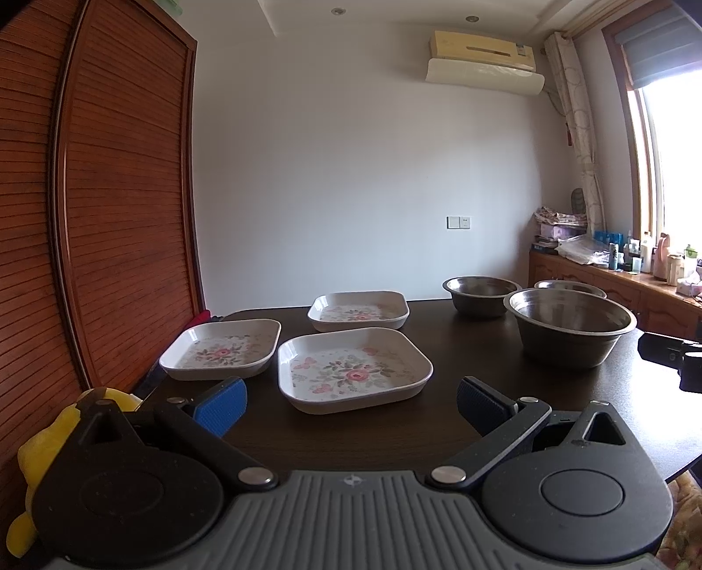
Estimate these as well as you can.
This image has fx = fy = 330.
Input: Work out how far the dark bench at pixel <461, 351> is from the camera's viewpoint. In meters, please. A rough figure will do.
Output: 0.4
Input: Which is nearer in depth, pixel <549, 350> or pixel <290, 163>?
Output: pixel <549, 350>
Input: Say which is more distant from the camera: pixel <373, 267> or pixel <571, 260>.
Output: pixel <373, 267>
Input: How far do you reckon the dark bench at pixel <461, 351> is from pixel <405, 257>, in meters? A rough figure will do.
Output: 1.9
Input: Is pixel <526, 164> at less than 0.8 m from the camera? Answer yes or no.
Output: no
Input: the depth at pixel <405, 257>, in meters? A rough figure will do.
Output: 2.2
